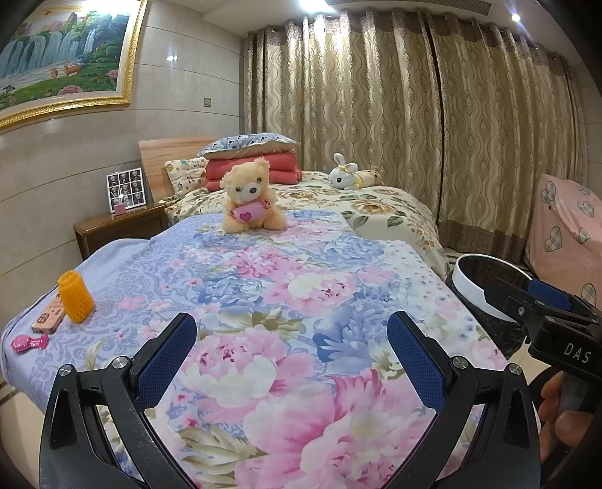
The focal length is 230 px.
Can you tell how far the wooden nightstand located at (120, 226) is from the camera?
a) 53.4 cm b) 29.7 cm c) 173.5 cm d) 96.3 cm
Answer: d
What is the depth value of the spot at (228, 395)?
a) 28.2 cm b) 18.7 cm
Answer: b
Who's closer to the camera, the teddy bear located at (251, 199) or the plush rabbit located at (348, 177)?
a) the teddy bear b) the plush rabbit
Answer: a
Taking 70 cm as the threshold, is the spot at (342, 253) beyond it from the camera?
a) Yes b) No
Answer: b
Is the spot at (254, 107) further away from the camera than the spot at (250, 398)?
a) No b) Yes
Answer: b
